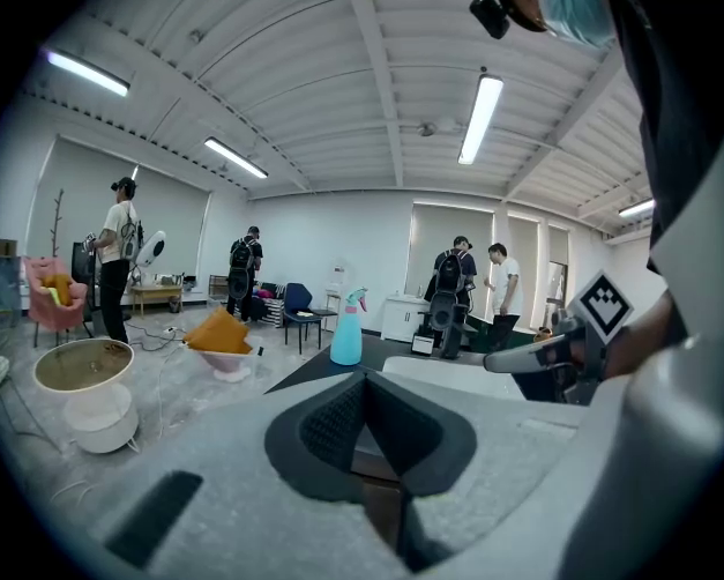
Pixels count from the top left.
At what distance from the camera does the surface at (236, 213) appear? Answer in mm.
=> Approximately 3604 millimetres.
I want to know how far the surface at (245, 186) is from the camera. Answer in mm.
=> Approximately 3500 millimetres.
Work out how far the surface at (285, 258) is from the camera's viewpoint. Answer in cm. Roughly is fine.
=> Approximately 359 centimetres.
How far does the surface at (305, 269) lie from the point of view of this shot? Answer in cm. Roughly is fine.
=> Approximately 347 centimetres.
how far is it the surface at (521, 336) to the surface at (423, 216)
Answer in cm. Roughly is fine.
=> Approximately 259 centimetres.
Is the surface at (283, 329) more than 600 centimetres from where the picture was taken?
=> No.
